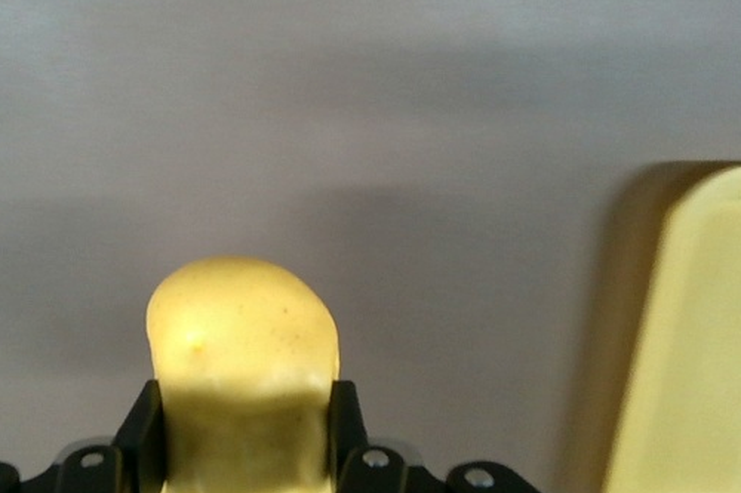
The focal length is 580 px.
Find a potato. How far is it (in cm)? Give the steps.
Pixel: (243, 413)
Edges: (164, 411), (330, 415)
Size in the image = √((330 − 164)² + (415 − 411)²) = 166 px
True size ≈ 4.0 cm
Distance = focal length × true size ÷ size in the image = 580 × 4.0 ÷ 166 = 14.0 cm
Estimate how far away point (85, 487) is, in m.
0.11
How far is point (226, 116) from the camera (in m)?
0.27
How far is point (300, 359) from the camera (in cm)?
13.3
